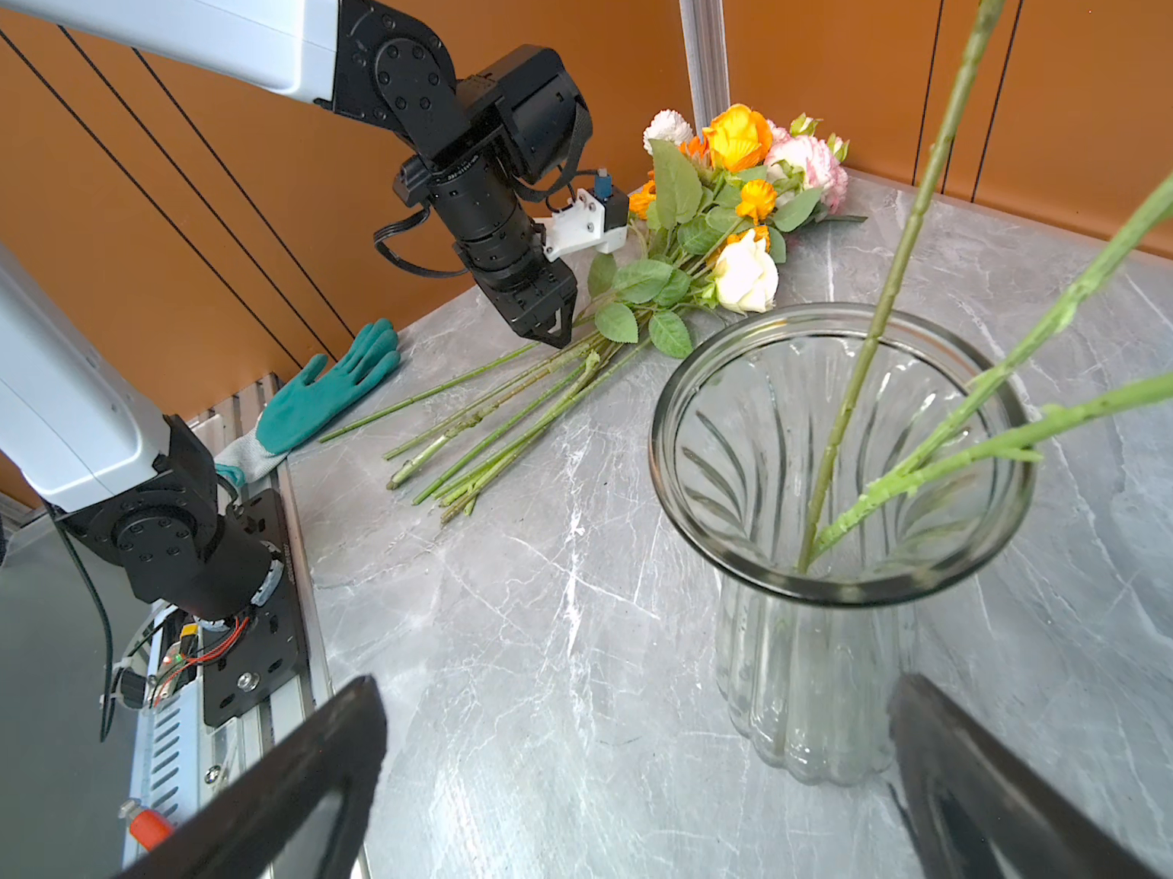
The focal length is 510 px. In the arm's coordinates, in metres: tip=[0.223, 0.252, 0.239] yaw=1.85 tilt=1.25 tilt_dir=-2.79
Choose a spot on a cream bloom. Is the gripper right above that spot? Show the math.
Cream bloom: pixel (747, 278)
Spot straight below the gripper: (741, 860)
Offset right in the image ≈ 0.061 m
Offset up in the image ≈ 0.384 m
Image right, in the arm's axes = (cos(yaw), sin(yaw)) = (cos(1.85), sin(1.85)) = (-0.276, 0.961)
Image up, in the arm's axes = (-sin(yaw), cos(yaw)) = (-0.961, -0.276)
Move = offset right × image right + offset up × image up = 0.061 × (-0.276, 0.961) + 0.384 × (-0.961, -0.276) = (-0.386, -0.047) m
New position = tip + move = (0.223, 0.252) + (-0.386, -0.047) = (-0.163, 0.205) m
Distance to move = √((-0.386)² + (-0.047)²) = 0.389 m
Lined up (within 0.02 m)? 0.389 ≥ 0.02, so no
